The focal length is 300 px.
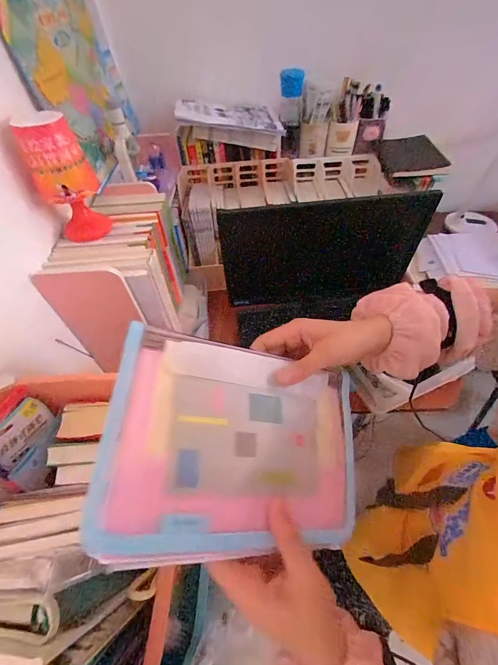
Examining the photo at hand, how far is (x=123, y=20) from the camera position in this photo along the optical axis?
90.0 centimetres

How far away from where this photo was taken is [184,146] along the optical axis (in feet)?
2.884

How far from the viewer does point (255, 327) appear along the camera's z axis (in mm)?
865

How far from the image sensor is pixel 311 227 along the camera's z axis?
0.699 meters

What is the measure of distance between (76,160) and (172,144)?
0.475 metres

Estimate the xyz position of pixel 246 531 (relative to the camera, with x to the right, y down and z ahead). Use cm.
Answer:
(-0.1, 14.4, 21.9)

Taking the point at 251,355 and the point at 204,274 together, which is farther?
the point at 204,274

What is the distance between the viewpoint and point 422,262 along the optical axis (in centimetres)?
99.3

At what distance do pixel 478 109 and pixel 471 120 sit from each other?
0.143ft

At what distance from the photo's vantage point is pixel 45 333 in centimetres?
55.1

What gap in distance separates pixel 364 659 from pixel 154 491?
0.200 metres

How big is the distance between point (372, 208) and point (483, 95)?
27.44 inches

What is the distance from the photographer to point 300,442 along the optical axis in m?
0.278

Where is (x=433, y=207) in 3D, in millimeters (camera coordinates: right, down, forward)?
(399, -269, 654)

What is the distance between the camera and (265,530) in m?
0.227

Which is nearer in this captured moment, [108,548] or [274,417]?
[108,548]

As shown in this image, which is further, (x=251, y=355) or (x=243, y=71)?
(x=243, y=71)

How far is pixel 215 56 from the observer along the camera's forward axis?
901 millimetres

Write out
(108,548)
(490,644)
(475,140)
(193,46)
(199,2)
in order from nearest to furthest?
(108,548) → (490,644) → (199,2) → (193,46) → (475,140)

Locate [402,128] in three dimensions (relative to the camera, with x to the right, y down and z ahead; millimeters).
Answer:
(528, -700, 1038)

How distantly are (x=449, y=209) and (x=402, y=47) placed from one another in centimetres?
76.6

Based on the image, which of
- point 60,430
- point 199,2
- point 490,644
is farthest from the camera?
point 199,2

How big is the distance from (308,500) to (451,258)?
4.192 feet
